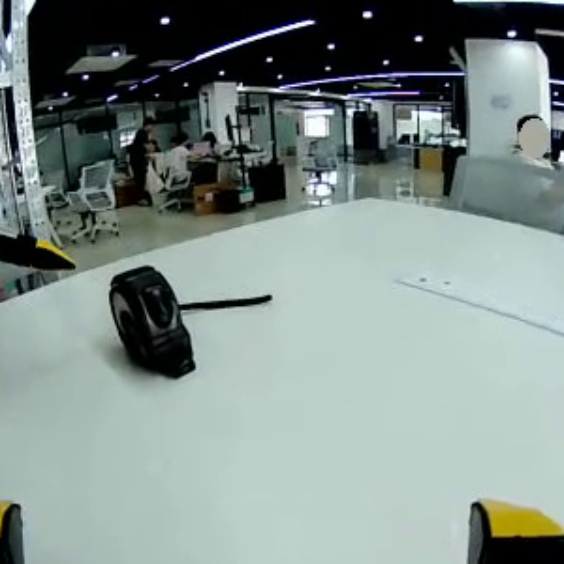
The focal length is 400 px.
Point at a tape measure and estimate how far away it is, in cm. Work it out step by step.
Position in the image: (151, 318)
Opposite edges: (132, 269), (167, 374)
Size in the image = √((167 − 132)² + (374 − 269)²) = 111 px
Real size ≈ 10.2 cm
Depth = focal length × real size ÷ size in the image = 400 × 10.2 ÷ 111 = 36.8 cm
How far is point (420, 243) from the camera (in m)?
0.686
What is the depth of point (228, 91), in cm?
546.7
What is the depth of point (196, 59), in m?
4.966
